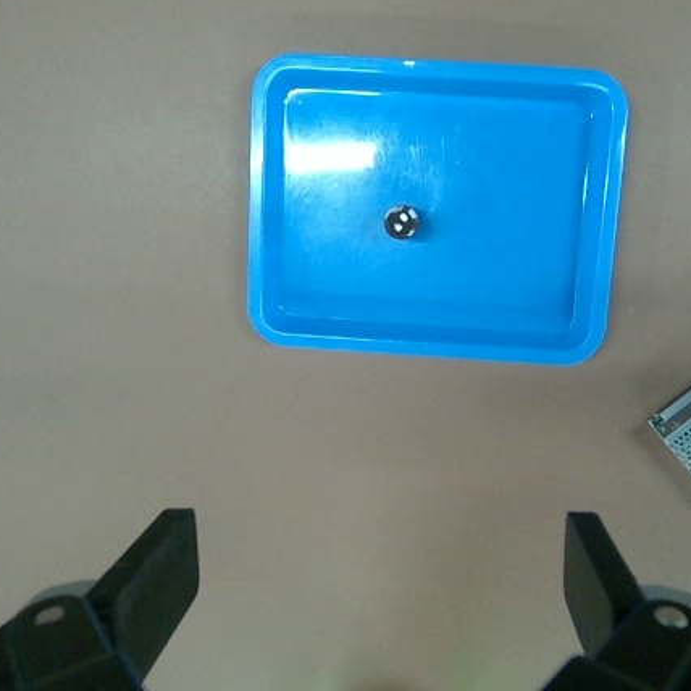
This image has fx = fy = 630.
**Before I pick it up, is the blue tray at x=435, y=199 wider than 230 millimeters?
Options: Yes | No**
Yes

